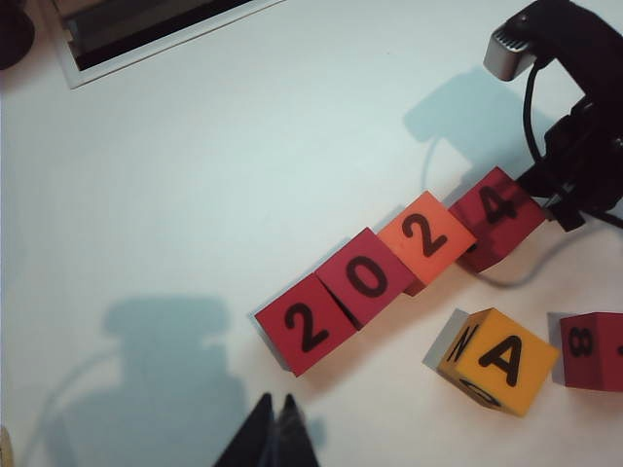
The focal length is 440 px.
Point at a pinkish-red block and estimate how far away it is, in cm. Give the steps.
Location: (496, 209)
Opposite edges: (462, 196), (513, 249)
Size in the image = sqrt((513 - 462)^2 + (249 - 196)^2) = 74 px
Actual size ≈ 5.0 cm
Depth = focal length * actual size / size in the image = 440 * 5.0 / 74 = 29.7 cm
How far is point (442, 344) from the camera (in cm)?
34.0
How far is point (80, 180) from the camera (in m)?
0.39
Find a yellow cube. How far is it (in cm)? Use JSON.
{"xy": [496, 360], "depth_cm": 28.8}
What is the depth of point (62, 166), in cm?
38.9
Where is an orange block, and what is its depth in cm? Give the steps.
Location: (424, 235)
Opposite edges: (397, 216), (444, 269)
Size in the image = sqrt((444 - 397)^2 + (269 - 216)^2) = 71 px
Actual size ≈ 4.9 cm
Depth = focal length * actual size / size in the image = 440 * 4.9 / 71 = 30.4 cm
